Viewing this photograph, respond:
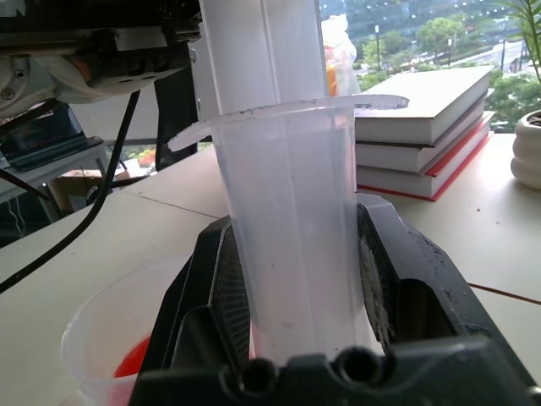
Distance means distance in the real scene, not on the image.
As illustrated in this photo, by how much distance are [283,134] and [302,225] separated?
22 mm

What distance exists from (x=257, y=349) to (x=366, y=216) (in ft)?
0.160

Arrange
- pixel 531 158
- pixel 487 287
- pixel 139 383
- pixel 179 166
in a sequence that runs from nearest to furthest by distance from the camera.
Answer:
pixel 139 383, pixel 487 287, pixel 531 158, pixel 179 166

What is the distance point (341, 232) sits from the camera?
83 millimetres

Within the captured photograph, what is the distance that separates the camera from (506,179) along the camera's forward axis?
0.436 m

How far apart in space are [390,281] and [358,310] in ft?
0.098

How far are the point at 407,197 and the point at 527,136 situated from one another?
0.145 metres

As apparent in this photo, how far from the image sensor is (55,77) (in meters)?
0.192

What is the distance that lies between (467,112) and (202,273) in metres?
0.478

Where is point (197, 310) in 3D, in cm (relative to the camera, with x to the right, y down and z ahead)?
(-1.3, 2.0, 6.2)

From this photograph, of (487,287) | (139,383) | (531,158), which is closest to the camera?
(139,383)

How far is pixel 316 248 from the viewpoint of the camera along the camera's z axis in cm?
8.4

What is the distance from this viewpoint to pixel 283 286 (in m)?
0.088

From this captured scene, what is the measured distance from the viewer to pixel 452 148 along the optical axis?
0.434m

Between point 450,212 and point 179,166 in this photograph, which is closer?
point 450,212

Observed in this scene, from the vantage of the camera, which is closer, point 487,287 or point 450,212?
point 487,287

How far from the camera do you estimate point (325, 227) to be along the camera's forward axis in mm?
82

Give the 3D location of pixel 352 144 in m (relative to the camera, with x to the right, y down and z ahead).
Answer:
(0.020, -0.014, 0.079)

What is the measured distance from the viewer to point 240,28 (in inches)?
3.01

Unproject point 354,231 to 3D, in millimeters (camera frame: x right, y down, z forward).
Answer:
(22, 7, 85)

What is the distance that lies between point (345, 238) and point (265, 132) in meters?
0.033

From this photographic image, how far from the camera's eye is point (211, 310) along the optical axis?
6.3cm
